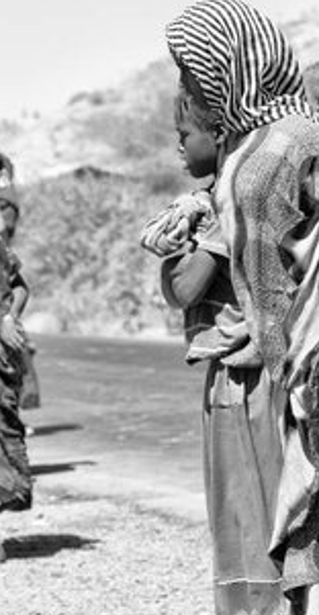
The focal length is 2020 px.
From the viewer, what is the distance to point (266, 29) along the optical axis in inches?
202

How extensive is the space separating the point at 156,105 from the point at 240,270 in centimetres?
5524

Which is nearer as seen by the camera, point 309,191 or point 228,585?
point 309,191

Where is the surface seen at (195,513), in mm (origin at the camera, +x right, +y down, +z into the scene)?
(176, 1015, 9916)

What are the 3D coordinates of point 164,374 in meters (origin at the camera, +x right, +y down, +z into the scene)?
(0.05, 0.65, 19.32)

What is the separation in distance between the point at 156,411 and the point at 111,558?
7.12 metres

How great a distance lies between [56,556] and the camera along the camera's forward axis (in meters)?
8.79

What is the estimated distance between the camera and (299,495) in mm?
4901

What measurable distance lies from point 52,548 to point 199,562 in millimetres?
882

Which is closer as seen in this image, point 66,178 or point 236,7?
point 236,7

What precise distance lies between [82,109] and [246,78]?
59.3 metres

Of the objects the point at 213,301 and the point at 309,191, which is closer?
the point at 309,191

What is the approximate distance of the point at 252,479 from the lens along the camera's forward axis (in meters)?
5.77

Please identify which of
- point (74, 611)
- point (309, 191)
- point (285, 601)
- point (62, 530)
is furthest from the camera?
point (62, 530)

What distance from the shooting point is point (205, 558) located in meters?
8.54

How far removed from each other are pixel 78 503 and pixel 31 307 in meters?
21.9

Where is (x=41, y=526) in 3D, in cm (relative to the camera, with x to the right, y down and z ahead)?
(-57, 106, 981)

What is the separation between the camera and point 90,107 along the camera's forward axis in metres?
64.2

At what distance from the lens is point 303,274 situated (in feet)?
15.9

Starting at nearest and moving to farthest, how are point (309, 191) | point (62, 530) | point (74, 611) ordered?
point (309, 191), point (74, 611), point (62, 530)

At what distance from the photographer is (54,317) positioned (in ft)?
102

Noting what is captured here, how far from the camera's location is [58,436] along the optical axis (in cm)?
1433

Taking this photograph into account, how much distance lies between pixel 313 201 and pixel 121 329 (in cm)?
2448
